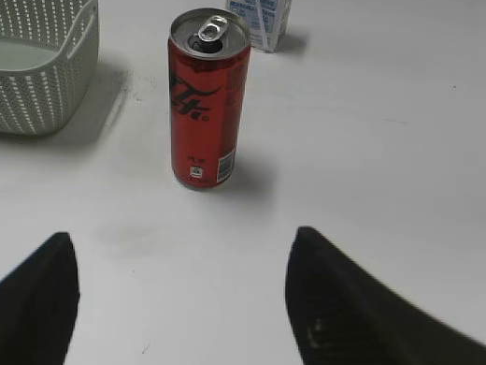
- the can @ (208, 41) lateral position vs fingertips: Right by 0.019 metres.
- the can @ (208, 41) forward offset from fingertips along the tool axis: 0.195 metres.
- gripper-frame vertical shift to the can @ (208, 41): Up by 0.029 metres.
